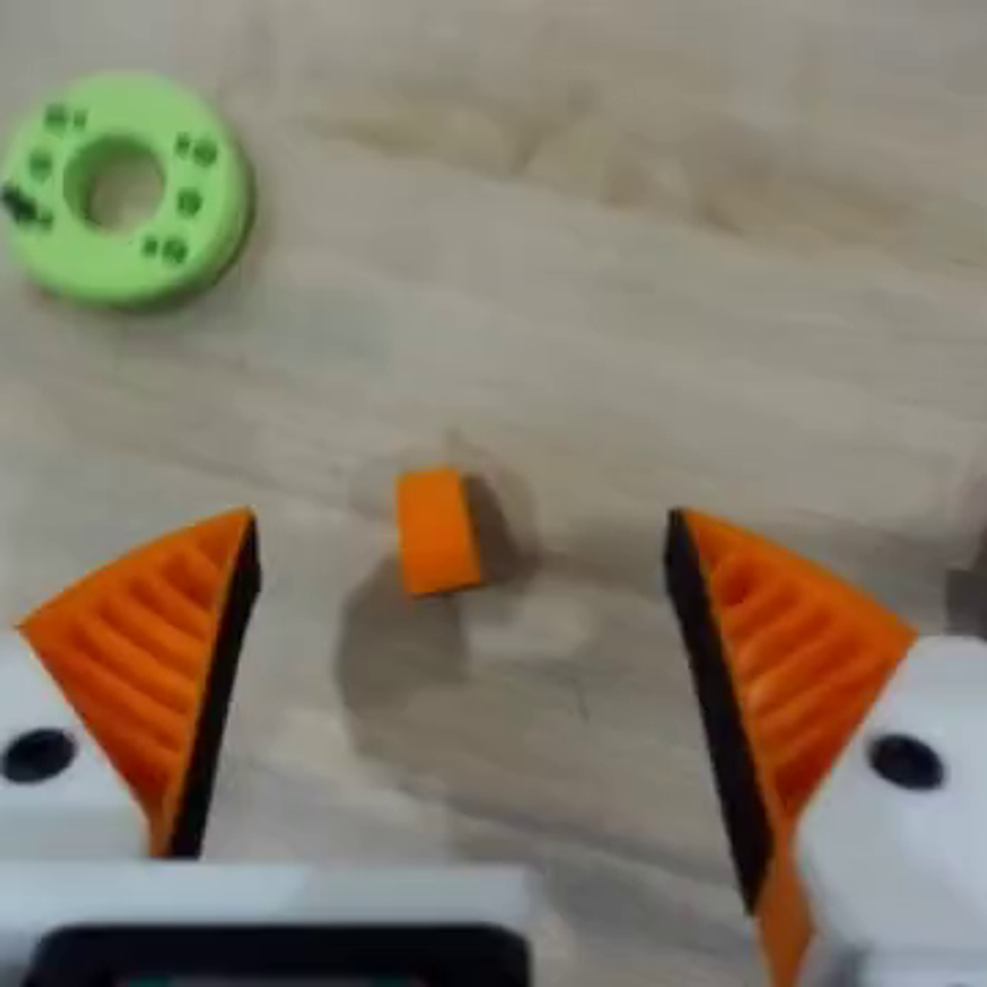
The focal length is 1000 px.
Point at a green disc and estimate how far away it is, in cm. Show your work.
Position in the image: (146, 261)
Edge pixels: (1, 189), (248, 189)
Size in the image = 248 - 1 = 247 px
Physical size ~ 8.9 cm
Distance from the camera = focal length * physical size / size in the image = 1000 * 8.9 / 247 = 36.0 cm
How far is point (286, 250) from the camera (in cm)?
37.5
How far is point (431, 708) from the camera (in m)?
0.354
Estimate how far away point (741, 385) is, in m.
0.361
